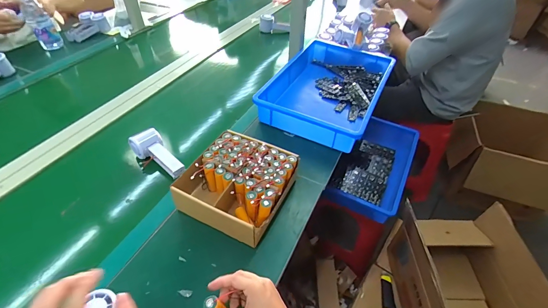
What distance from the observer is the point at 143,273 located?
49.2cm

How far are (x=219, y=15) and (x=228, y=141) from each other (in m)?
1.618

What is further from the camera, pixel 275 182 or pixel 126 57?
pixel 126 57

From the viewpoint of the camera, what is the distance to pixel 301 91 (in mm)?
931

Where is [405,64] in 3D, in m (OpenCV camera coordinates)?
(0.529, -0.362, 1.162)

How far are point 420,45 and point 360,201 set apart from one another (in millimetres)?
655

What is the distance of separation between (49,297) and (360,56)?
3.320 ft

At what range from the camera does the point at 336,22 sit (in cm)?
122.7

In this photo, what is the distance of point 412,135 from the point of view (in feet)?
3.798

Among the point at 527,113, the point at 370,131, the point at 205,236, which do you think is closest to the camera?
the point at 205,236

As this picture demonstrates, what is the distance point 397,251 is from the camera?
931mm

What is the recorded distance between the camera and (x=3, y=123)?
1.184 metres

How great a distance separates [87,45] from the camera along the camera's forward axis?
1230 mm

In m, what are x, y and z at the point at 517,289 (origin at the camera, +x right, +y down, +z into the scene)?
(0.595, 0.331, 0.704)

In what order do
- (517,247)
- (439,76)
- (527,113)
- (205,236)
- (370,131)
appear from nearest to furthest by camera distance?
(205,236) → (517,247) → (439,76) → (370,131) → (527,113)

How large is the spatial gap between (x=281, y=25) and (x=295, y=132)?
0.719m

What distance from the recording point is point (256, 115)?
81.6 centimetres

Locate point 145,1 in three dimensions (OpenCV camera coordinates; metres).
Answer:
(-0.740, -0.884, 1.666)

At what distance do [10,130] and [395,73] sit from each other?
177.4cm

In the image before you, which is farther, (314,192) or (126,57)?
(126,57)

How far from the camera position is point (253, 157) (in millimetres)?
595

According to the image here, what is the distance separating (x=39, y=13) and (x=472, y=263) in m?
1.688

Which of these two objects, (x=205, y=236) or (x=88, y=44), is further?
(x=88, y=44)
